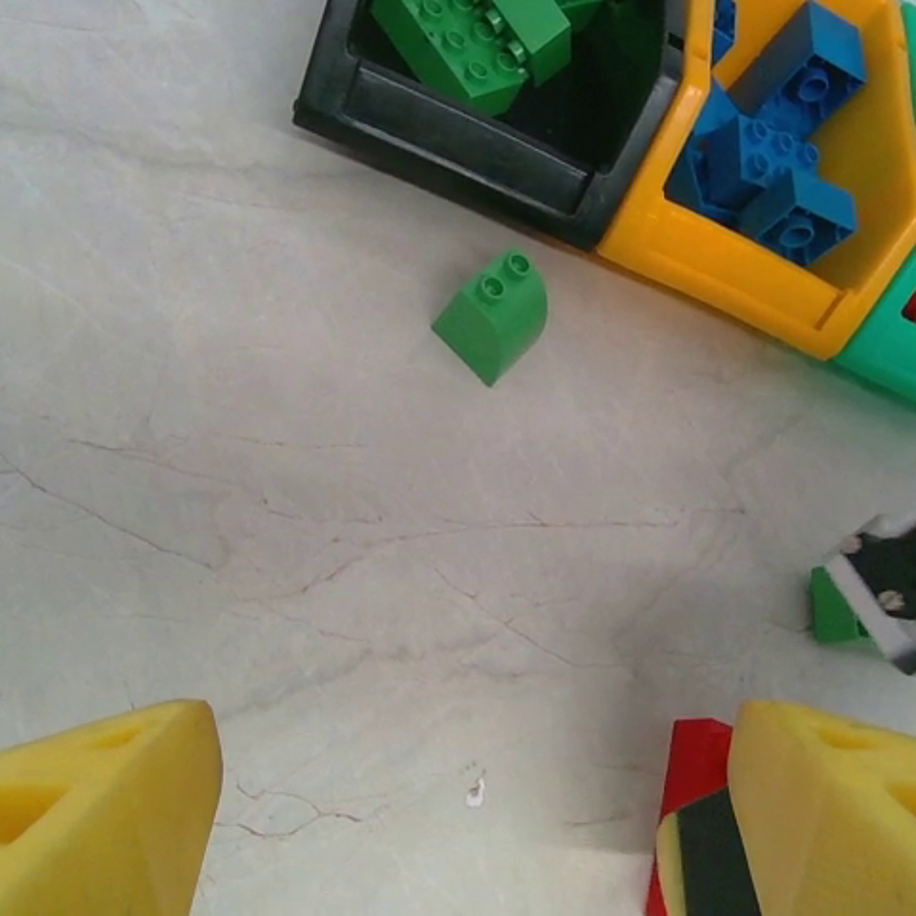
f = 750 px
<question>Sweeping sideways from the photo's centre, which direction gets you to the orange bin at <754, 287> before you hit the edge, right or left?</question>
<answer>right</answer>
<question>For someone standing in front of the camera and facing it, is the orange bin at <754, 287> to their right or left?</question>
<answer>left</answer>
